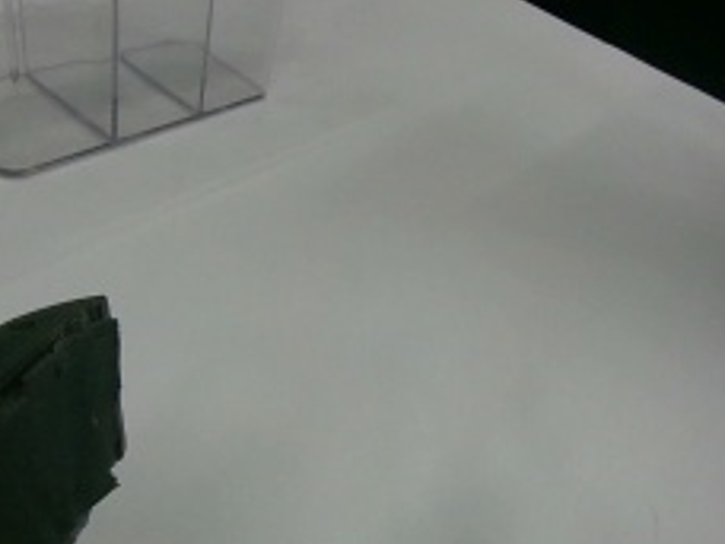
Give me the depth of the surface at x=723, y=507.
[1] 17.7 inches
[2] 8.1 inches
[2]
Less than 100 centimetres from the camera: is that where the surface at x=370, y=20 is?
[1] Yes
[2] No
[1]
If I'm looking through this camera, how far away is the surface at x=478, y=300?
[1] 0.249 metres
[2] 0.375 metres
[1]
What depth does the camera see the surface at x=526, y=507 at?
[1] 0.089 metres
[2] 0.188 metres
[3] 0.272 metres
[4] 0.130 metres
[2]
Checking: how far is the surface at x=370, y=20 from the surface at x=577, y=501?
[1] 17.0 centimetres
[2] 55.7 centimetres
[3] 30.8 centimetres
[3]
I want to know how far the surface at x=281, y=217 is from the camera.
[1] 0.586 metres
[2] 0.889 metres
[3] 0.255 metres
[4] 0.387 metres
[3]
